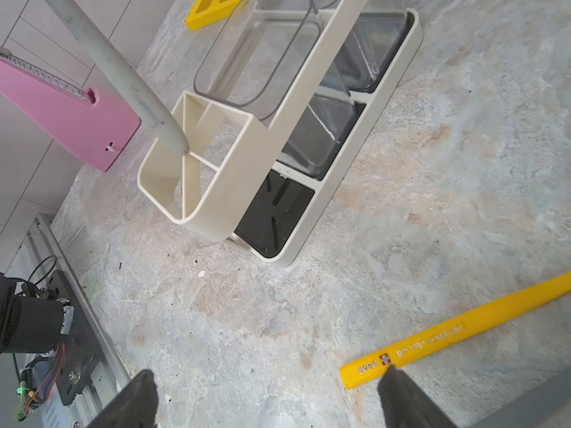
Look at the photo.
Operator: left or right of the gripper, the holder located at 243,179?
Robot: Measured against the claw, the holder located at 243,179 lies left.
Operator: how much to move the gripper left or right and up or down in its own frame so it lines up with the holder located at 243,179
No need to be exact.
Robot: The alignment correction needed for the holder located at 243,179 in the tool frame is 1 in left and 1 in up.
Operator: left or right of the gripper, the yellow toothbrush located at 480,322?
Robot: Measured against the claw, the yellow toothbrush located at 480,322 lies right.
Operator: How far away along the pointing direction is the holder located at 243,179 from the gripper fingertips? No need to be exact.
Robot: Only counting the approach direction, the holder located at 243,179 is forward of the fingertip plane by 4 in.
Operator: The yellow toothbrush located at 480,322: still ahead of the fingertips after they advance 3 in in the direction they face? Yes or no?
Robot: no
